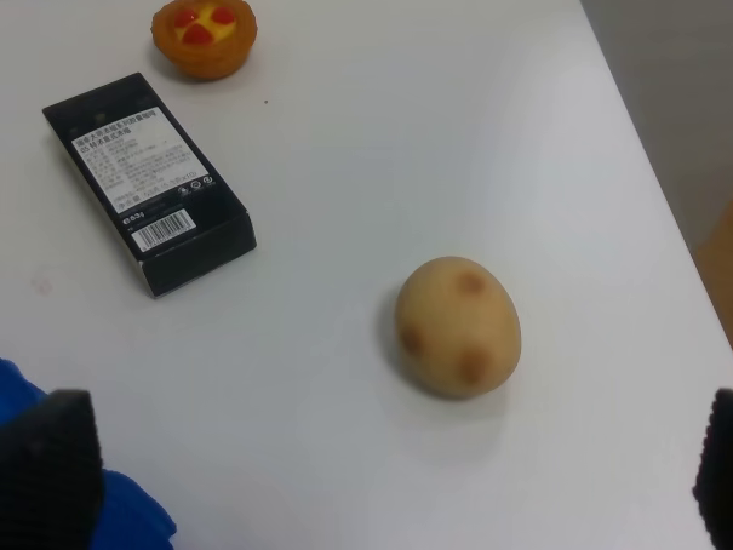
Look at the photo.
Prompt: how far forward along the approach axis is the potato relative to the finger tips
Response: 22.7 cm

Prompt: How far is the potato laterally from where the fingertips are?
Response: Right: 3.7 cm

